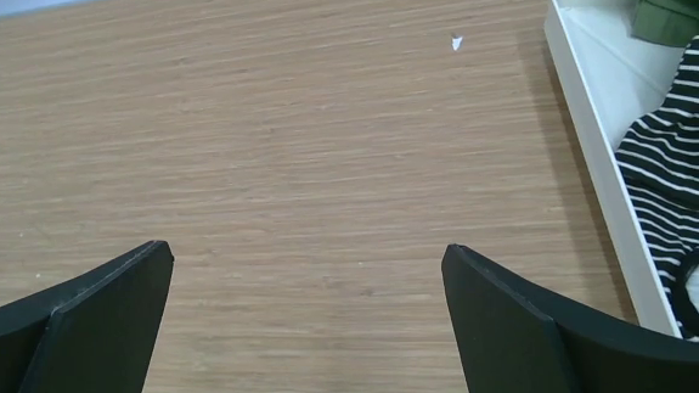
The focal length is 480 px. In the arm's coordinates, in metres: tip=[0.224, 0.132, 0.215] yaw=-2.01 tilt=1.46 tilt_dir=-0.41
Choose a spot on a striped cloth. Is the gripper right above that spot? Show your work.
Striped cloth: at (657, 155)
Spot straight below the gripper: (387, 392)
Gap right in the image ≈ 0.199 m
Gap up in the image ≈ 0.137 m
Image right, in the arm's axes = (cos(yaw), sin(yaw)) = (cos(-2.01), sin(-2.01)) = (-0.425, -0.905)
Image up, in the arm's axes = (-sin(yaw), cos(yaw)) = (0.905, -0.425)
Move = gap right × image right + gap up × image up = 0.199 × (-0.425, -0.905) + 0.137 × (0.905, -0.425) = (0.039, -0.238) m
New position = tip + move = (0.224, 0.132) + (0.039, -0.238) = (0.263, -0.106) m
Length of the move = √(0.039² + (-0.238)²) = 0.241 m
Lined up (within 0.02 m)? 0.241 ≥ 0.02, so no
